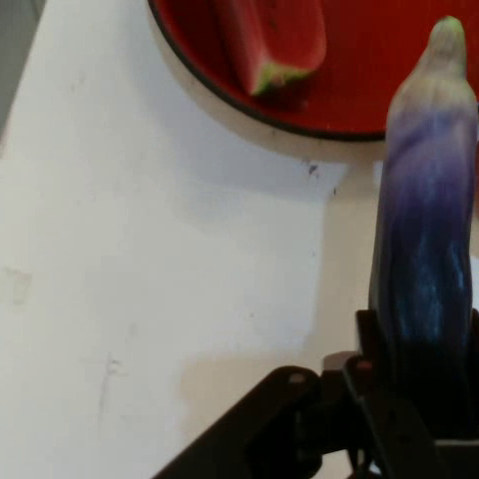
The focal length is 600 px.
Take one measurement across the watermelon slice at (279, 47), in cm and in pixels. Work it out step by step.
Actual size ≈ 4.9 cm
Opposite edges: (227, 47), (325, 47)
Size in pixels = 325 - 227 = 98 px
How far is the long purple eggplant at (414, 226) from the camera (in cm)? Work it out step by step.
Actual size ≈ 2.5 cm
Opposite edges: (376, 226), (470, 227)
Size in pixels = √((470 - 376)² + (227 - 226)²) = 94 px
Depth = focal length × actual size / size in pixels = 600 × 2.5 / 94 = 16.0 cm
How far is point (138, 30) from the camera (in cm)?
36.2
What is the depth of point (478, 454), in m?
0.108
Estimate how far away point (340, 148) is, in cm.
33.1
